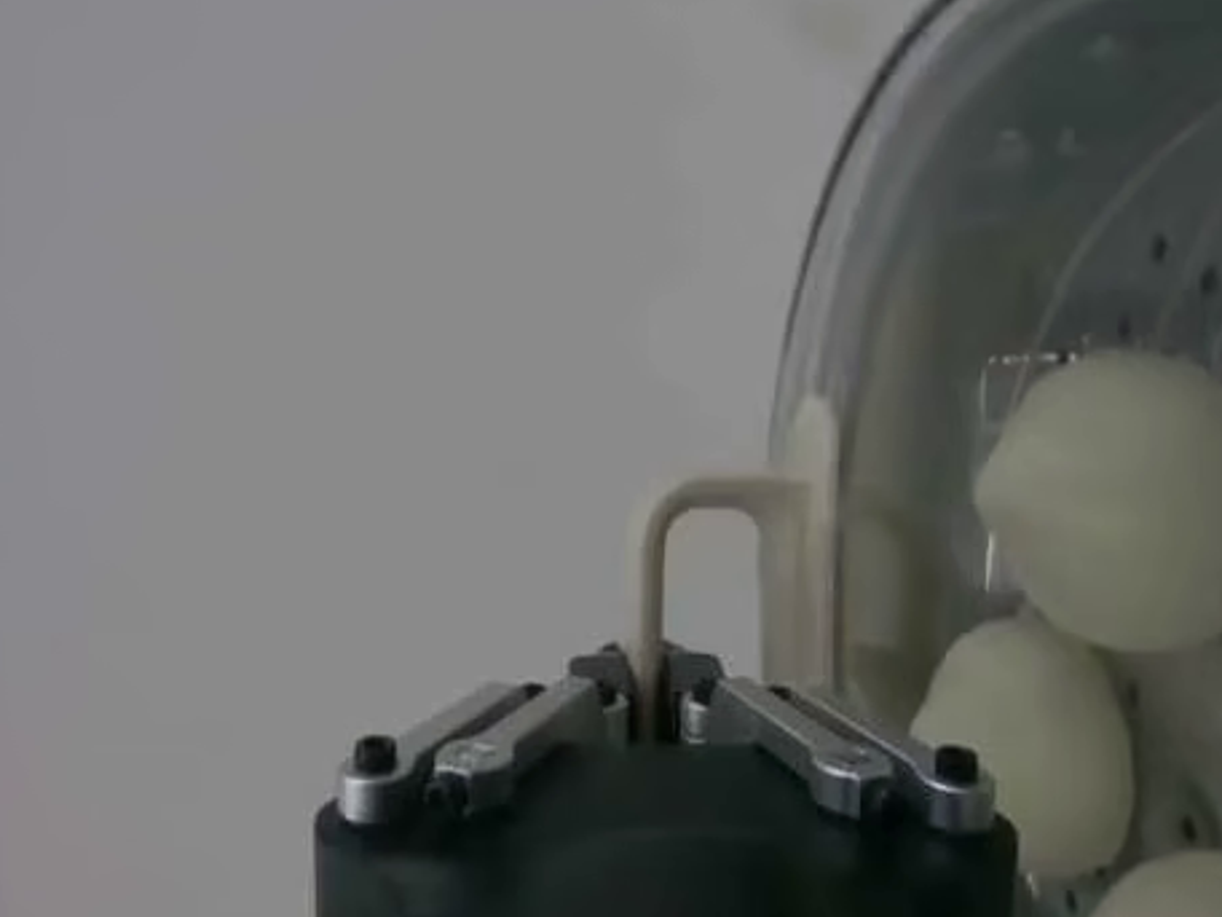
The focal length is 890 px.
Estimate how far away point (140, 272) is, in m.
0.503
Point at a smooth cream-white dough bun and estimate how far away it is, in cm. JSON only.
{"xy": [1124, 500], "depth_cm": 19.7}
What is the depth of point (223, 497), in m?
0.504
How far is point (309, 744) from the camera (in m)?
0.508
